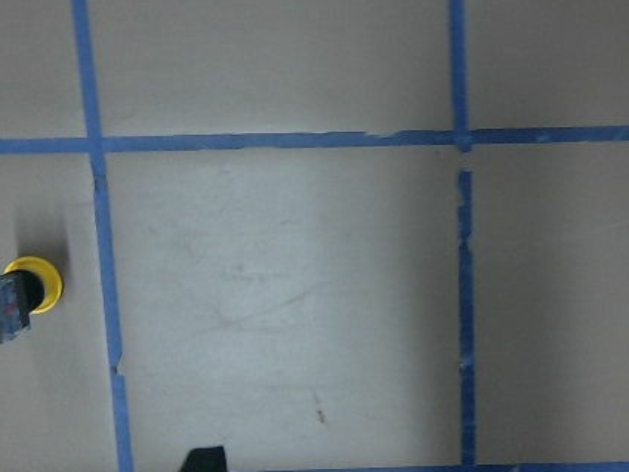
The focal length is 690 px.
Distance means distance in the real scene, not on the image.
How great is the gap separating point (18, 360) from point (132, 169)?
15.6cm

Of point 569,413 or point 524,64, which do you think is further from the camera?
point 569,413

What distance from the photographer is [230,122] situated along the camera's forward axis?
1.474 feet

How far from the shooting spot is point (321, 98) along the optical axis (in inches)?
17.41

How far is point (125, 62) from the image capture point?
17.60 inches

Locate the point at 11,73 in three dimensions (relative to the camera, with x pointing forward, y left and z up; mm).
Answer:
(454, 192, 104)

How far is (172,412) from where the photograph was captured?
49.2cm

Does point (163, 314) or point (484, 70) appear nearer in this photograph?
point (484, 70)

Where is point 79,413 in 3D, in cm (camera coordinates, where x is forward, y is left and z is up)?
(49.6, 16.2, -12.3)

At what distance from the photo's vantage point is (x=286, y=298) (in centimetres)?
47.0

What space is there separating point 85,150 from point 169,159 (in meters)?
0.055

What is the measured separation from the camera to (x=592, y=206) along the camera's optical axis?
443mm

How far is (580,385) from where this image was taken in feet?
1.534

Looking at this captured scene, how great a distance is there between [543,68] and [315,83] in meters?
0.147

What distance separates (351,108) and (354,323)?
145 mm

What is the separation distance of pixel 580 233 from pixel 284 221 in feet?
0.651

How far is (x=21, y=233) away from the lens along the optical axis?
18.66 inches

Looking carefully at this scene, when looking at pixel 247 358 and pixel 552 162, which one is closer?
pixel 552 162

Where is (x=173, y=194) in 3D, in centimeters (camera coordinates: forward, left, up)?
(46.2, 9.2, 2.7)

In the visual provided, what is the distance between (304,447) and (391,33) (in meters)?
0.290

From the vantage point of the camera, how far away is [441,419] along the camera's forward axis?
0.479 meters
